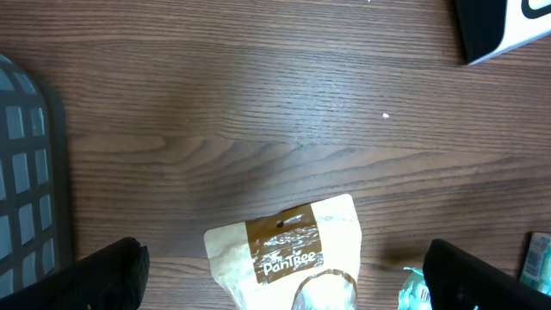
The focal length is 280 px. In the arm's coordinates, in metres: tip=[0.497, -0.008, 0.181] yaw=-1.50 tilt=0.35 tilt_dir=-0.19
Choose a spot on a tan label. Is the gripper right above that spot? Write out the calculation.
Tan label: pixel (284, 232)
Spot straight below the gripper: (257, 167)
Gap right in the image ≈ 0.026 m
Gap up in the image ≈ -0.063 m
Image right, in the arm's axes = (cos(yaw), sin(yaw)) = (cos(-1.50), sin(-1.50)) = (0.071, -0.997)
Image up, in the arm's axes = (-sin(yaw), cos(yaw)) = (0.997, 0.071)
Move = gap right × image right + gap up × image up = 0.026 × (0.071, -0.997) + (-0.063) × (0.997, 0.071) = (-0.061, -0.030) m
Goal = tip + move = (0.497, -0.008) + (-0.061, -0.030) = (0.436, -0.038) m
Distance to move = √((-0.061)² + (-0.030)²) = 0.068 m
Lined up (within 0.02 m)? 0.068 ≥ 0.02, so no
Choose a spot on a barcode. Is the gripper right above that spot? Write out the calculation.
Barcode: pixel (532, 267)
Spot straight below the gripper: (257, 167)
Gap right in the image ≈ 0.299 m
Gap up in the image ≈ -0.109 m
Image right, in the arm's axes = (cos(yaw), sin(yaw)) = (cos(-1.50), sin(-1.50)) = (0.071, -0.997)
Image up, in the arm's axes = (-sin(yaw), cos(yaw)) = (0.997, 0.071)
Move = gap right × image right + gap up × image up = 0.299 × (0.071, -0.997) + (-0.109) × (0.997, 0.071) = (-0.087, -0.306) m
Goal = tip + move = (0.497, -0.008) + (-0.087, -0.306) = (0.410, -0.314) m
Distance to move = √((-0.087)² + (-0.306)²) = 0.318 m
Lined up (within 0.02 m)? 0.318 ≥ 0.02, so no
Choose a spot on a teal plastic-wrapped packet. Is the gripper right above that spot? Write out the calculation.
Teal plastic-wrapped packet: pixel (414, 296)
Spot straight below the gripper: (257, 167)
Gap right in the image ≈ 0.157 m
Gap up in the image ≈ -0.129 m
Image right, in the arm's axes = (cos(yaw), sin(yaw)) = (cos(-1.50), sin(-1.50)) = (0.071, -0.997)
Image up, in the arm's axes = (-sin(yaw), cos(yaw)) = (0.997, 0.071)
Move = gap right × image right + gap up × image up = 0.157 × (0.071, -0.997) + (-0.129) × (0.997, 0.071) = (-0.117, -0.166) m
Goal = tip + move = (0.497, -0.008) + (-0.117, -0.166) = (0.380, -0.174) m
Distance to move = √((-0.117)² + (-0.166)²) = 0.203 m
Lined up (within 0.02 m)? 0.203 ≥ 0.02, so no
